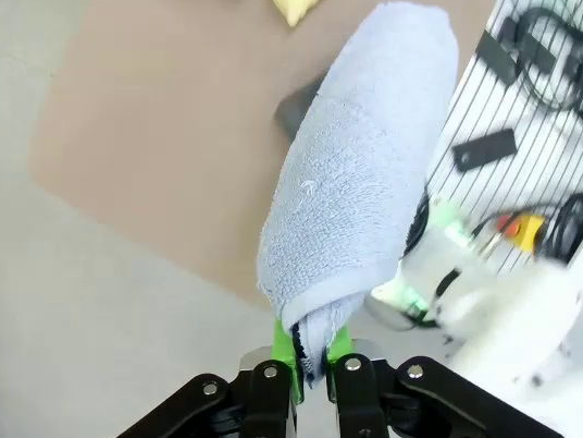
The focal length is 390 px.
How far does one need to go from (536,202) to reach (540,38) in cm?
36.1

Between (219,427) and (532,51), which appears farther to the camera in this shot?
(532,51)

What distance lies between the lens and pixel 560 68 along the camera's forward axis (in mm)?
689

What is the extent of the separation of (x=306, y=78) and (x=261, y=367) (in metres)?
0.519

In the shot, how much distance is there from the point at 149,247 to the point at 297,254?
0.551m

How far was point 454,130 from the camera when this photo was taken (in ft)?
2.398

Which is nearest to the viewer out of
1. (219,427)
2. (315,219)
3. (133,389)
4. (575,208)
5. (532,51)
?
(219,427)

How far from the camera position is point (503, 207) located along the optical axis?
2.524 ft

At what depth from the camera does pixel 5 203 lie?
1.452 m

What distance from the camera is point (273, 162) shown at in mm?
596

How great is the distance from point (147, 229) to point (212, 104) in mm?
230

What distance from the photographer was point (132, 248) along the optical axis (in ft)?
4.920

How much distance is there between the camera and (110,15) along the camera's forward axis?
52.3cm

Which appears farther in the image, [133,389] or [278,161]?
[133,389]

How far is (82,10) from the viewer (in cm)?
125.7

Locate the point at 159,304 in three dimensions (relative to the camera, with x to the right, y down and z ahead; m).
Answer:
(-0.551, 0.361, 1.564)

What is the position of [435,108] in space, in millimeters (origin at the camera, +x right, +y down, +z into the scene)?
(69, -52, 173)
